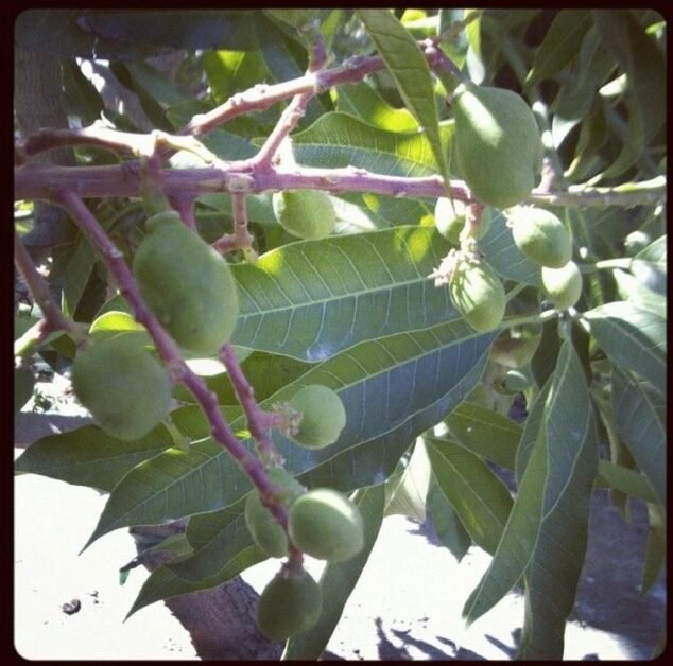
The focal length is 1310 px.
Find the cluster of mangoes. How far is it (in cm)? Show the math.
Pixel: (305, 521)
Endpoints: (283, 640), (320, 385)
Size in pixels = sqrt((320 - 283)^2 + (640 - 385)^2) = 258 px
Physical size: about 9.8 cm
Distance from the camera = focal length * physical size / size in pixels = 1310 * 9.8 / 258 = 49.8 cm
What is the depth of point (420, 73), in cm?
48.9
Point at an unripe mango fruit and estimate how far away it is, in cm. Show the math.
Pixel: (186, 284)
Endpoints: (152, 217), (219, 348)
Size in pixels = sqrt((219 - 152)^2 + (348 - 217)^2) = 147 px
Physical size: about 5.1 cm
Distance from the camera = focal length * physical size / size in pixels = 1310 * 5.1 / 147 = 45.4 cm
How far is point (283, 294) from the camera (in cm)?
67.1
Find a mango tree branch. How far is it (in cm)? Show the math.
Pixel: (170, 346)
Endpoints: (62, 190), (285, 524)
Size in pixels = sqrt((285 - 62)^2 + (524 - 190)^2) = 402 px
Physical size: about 14.7 cm
Distance from the camera = focal length * physical size / size in pixels = 1310 * 14.7 / 402 = 47.9 cm
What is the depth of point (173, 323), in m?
0.453
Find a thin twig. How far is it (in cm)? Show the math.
Pixel: (44, 304)
Endpoints: (15, 233), (50, 333)
Size in pixels = sqrt((50 - 15)^2 + (333 - 233)^2) = 106 px
Physical size: about 3.9 cm
Distance from the camera = focal length * physical size / size in pixels = 1310 * 3.9 / 106 = 48.2 cm
